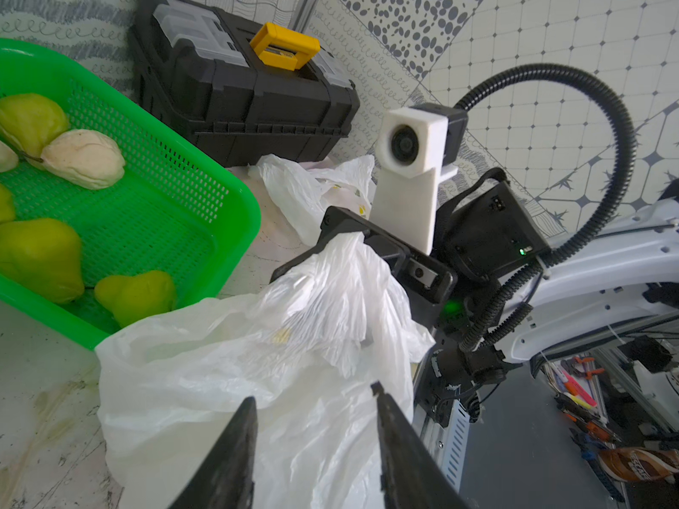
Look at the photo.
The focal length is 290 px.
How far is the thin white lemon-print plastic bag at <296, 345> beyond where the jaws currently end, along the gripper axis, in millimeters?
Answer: approx. 42 mm
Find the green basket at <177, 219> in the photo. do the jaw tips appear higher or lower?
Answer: lower
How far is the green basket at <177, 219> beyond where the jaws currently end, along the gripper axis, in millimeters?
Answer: approx. 354 mm
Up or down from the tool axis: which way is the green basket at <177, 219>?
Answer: down
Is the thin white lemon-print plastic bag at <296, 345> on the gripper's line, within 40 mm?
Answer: yes
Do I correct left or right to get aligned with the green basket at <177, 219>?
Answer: left
